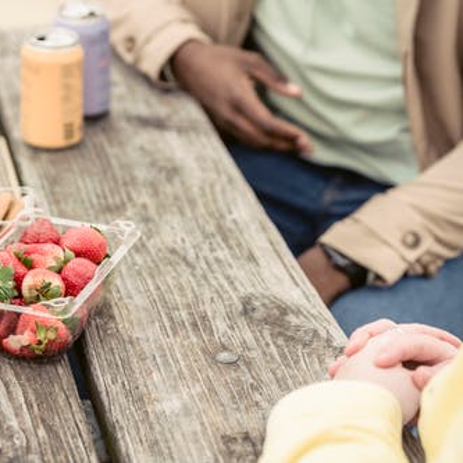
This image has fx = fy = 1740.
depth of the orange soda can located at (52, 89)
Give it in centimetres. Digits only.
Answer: 175.9
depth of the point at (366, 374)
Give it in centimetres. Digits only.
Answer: 132.6
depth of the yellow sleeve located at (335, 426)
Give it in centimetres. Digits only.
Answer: 123.8
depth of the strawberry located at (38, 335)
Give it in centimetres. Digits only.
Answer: 139.0
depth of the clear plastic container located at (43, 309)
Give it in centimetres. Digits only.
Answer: 138.8
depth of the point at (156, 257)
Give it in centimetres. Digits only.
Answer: 158.6
